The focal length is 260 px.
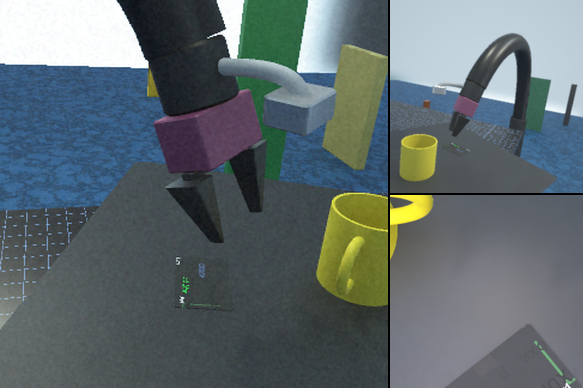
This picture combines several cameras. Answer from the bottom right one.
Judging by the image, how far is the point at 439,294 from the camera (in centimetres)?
18.0

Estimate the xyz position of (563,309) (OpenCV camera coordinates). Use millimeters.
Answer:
(50, 12, 175)

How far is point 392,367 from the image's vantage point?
0.18 metres

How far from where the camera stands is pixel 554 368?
6.90 inches

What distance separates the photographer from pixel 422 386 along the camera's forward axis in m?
0.18

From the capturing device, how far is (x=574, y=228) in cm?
17.4

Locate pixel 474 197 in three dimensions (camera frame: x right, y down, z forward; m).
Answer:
(-0.008, -0.064, 0.178)

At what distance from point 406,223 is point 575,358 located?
146 mm

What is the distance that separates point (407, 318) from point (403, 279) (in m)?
0.03

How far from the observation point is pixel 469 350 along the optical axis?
7.04 inches

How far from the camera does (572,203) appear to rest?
0.17 metres

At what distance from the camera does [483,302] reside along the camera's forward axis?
178 millimetres

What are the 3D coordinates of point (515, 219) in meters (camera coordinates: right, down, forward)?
(0.019, -0.048, 0.176)

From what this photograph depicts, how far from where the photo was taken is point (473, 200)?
0.18 meters
